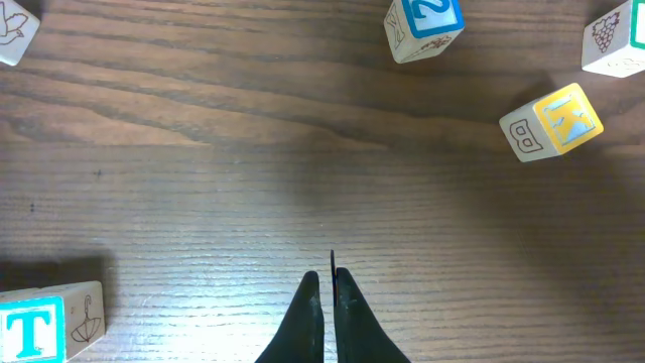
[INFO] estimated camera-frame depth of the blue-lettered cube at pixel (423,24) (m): 0.168
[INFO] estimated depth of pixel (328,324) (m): 0.182
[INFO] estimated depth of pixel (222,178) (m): 0.184
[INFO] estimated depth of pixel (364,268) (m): 0.185
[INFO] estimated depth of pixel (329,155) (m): 0.189
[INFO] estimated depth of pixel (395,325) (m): 0.184
